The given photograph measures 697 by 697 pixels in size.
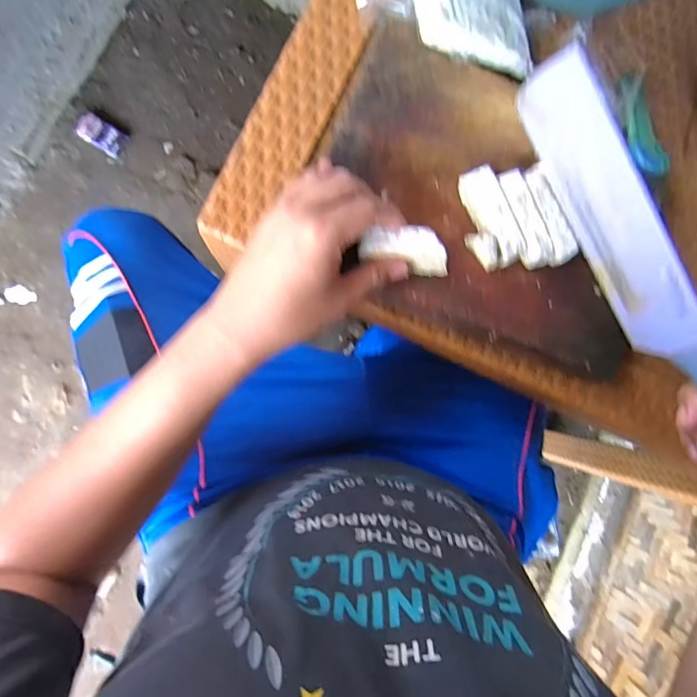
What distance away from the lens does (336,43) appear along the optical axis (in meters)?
0.420

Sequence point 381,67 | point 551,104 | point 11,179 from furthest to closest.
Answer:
point 11,179
point 381,67
point 551,104

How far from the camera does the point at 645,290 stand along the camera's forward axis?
28.8 cm

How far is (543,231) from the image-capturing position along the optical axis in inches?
14.72

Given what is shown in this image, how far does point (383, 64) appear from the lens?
38.8 centimetres

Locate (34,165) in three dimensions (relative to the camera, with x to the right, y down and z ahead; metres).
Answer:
(-0.699, -0.408, 1.022)

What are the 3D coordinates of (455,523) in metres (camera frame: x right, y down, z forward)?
(0.081, 0.134, 0.351)

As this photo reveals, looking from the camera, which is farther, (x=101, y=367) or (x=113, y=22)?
(x=113, y=22)

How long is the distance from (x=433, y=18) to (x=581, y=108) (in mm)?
214

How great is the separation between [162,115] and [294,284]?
3.398 feet

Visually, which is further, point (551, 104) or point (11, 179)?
point (11, 179)

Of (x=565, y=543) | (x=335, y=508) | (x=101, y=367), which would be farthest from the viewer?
(x=565, y=543)

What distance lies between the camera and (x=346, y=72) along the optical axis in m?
0.418

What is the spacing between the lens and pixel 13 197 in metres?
1.030

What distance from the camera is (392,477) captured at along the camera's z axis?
15.43 inches

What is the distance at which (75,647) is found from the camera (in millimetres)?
294

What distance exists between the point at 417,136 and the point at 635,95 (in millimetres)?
213

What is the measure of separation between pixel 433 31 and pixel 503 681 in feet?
1.530

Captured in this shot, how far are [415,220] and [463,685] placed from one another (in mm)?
322

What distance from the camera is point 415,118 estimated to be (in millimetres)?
395

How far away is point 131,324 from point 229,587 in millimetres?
303

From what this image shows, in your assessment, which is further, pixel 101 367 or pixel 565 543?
pixel 565 543

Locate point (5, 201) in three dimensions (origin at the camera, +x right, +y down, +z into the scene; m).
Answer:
(-0.766, -0.329, 1.024)
